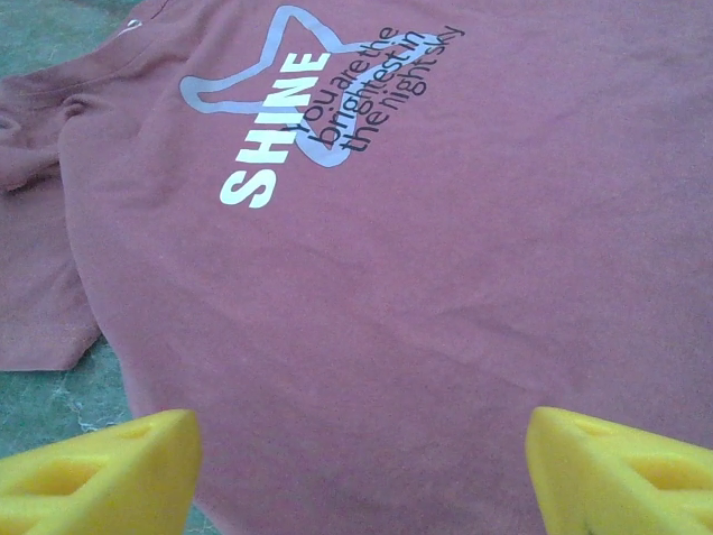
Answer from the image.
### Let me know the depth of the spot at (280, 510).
6.3 inches

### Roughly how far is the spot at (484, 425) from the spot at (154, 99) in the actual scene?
12.1 inches

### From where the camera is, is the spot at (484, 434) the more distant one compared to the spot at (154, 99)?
No

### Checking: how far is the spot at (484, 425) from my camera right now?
6.5 inches

